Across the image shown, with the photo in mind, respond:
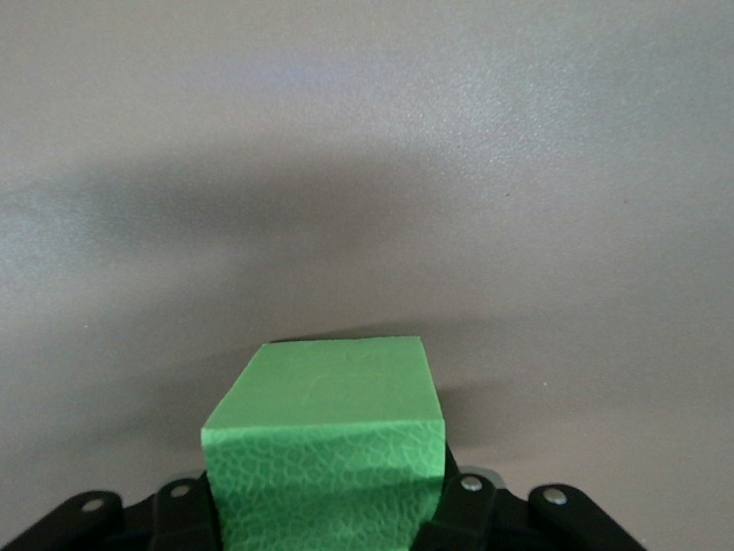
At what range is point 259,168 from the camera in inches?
6.00

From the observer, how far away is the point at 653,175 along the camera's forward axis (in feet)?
0.51

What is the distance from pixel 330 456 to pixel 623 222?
0.421 ft

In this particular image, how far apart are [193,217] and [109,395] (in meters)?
0.08

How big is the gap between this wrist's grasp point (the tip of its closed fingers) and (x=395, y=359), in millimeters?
41

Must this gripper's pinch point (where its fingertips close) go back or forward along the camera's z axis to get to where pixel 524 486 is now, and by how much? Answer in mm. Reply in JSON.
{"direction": "forward", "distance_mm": 19}

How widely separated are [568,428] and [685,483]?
0.06 metres

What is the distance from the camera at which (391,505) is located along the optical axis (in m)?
0.11

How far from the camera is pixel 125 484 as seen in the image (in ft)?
0.59

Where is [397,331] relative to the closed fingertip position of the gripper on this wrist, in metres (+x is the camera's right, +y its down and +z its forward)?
(0.021, -0.040, 0.003)

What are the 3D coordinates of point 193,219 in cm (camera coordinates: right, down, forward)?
(-6.2, -2.0, 15.6)

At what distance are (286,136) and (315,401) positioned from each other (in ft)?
0.29

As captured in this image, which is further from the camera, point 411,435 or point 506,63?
point 506,63

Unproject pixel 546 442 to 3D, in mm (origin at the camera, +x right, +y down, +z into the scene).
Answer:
(71, 67, 178)

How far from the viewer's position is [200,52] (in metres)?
0.14

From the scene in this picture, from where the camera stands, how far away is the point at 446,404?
17.4 centimetres

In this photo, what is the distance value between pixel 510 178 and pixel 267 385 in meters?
0.11

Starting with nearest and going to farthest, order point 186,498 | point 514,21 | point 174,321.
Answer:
point 186,498 → point 514,21 → point 174,321

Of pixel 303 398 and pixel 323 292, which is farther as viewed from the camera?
pixel 323 292

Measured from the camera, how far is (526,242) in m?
0.16

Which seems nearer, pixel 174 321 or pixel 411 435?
pixel 411 435

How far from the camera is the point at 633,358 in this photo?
170 millimetres

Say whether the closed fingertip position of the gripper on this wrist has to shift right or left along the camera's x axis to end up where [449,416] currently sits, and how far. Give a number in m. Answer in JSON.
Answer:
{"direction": "right", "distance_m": 0.042}

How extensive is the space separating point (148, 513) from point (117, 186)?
0.11 meters

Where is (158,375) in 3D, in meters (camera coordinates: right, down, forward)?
(-0.081, 0.038, 0.170)

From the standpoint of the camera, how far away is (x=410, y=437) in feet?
0.36

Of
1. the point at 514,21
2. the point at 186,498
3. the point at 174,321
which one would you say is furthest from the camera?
the point at 174,321
